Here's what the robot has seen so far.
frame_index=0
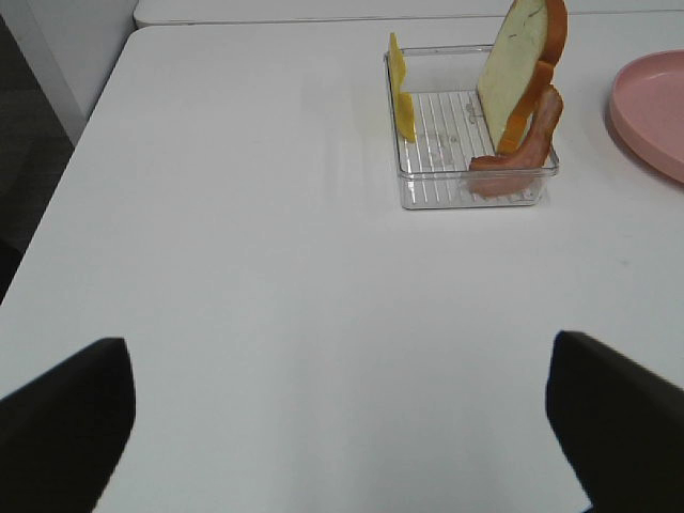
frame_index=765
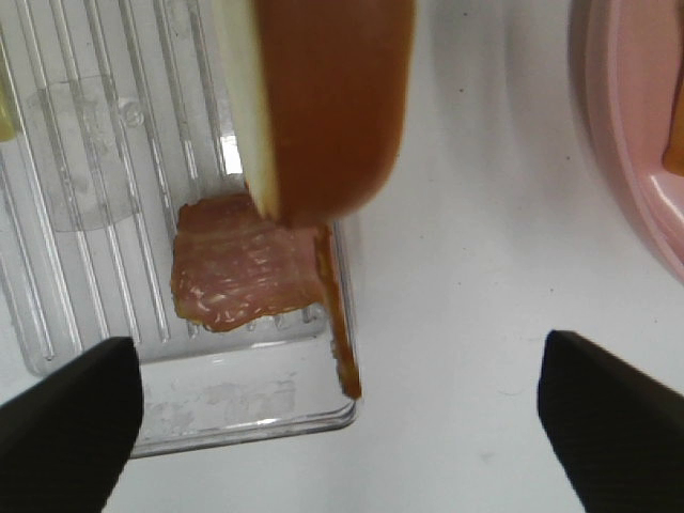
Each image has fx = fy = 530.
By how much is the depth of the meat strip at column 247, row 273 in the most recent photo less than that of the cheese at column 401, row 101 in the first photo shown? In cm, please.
32.4 centimetres
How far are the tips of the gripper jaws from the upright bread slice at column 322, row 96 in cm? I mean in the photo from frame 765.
roughly 7.5 centimetres
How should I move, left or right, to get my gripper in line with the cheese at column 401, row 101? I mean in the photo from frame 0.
right
